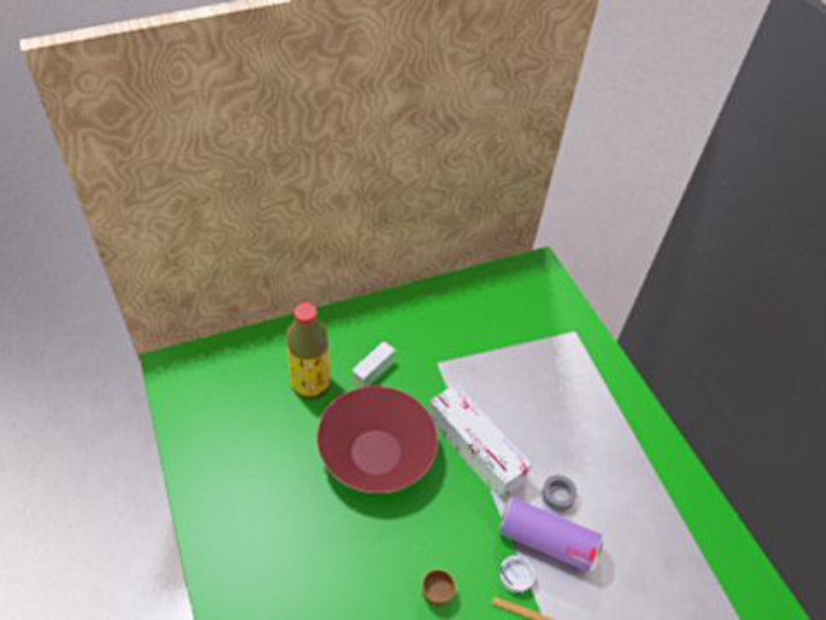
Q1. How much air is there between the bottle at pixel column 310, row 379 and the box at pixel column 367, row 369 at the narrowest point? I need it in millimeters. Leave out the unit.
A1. 37

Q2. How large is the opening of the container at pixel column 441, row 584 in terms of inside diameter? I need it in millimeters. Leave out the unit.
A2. 41

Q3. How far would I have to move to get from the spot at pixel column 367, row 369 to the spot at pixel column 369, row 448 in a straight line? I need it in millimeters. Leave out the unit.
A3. 126

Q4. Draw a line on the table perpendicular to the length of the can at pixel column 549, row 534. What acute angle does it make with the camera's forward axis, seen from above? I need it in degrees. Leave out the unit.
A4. 22

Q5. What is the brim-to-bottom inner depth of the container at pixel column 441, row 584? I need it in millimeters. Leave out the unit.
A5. 20

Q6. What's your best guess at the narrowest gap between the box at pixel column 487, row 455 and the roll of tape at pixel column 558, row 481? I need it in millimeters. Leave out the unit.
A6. 25

